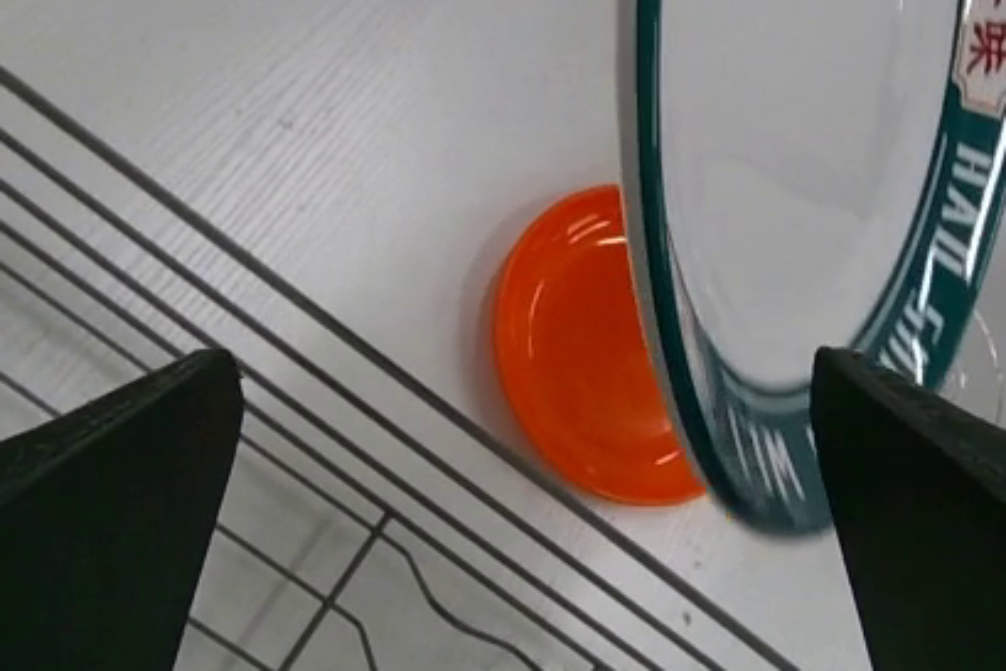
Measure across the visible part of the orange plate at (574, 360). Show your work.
Actual size ≈ 13.2 cm
Opposite edges: (540, 218), (620, 499)
Apparent size = √((620 - 540)² + (499 - 218)²) = 292 px
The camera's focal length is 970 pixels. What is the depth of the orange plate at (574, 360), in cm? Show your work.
Depth = focal length · actual size / apparent size = 970 · 13.2 / 292 = 43.8 cm
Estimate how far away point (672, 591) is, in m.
0.44
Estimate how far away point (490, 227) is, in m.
0.45
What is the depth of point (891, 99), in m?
0.24
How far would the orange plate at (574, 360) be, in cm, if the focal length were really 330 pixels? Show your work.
Depth = focal length · actual size / apparent size = 330 · 13.2 / 292 = 14.9 cm
